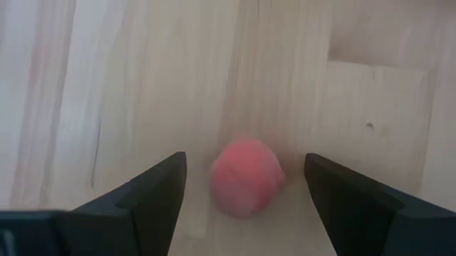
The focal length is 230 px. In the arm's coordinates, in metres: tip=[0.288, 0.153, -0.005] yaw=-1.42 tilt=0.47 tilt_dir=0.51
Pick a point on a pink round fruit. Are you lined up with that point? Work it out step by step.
Pink round fruit: at (247, 177)
Where the gripper would land: (249, 166)
Gap right in the image ≈ 0.001 m
Gap up in the image ≈ -0.002 m
Image right, in the arm's axes = (cos(yaw), sin(yaw)) = (cos(-1.42), sin(-1.42)) = (0.150, -0.989)
Image up, in the arm's axes = (-sin(yaw), cos(yaw)) = (0.989, 0.150)
Move = gap right × image right + gap up × image up = 0.001 × (0.150, -0.989) + (-0.002) × (0.989, 0.150) = (-0.002, -0.001) m
New position = tip + move = (0.288, 0.153) + (-0.002, -0.001) = (0.286, 0.152) m
Length of the move = √((-0.002)² + (-0.001)²) = 0.002 m
Lined up (within 0.02 m)? 0.002 < 0.02, so yes
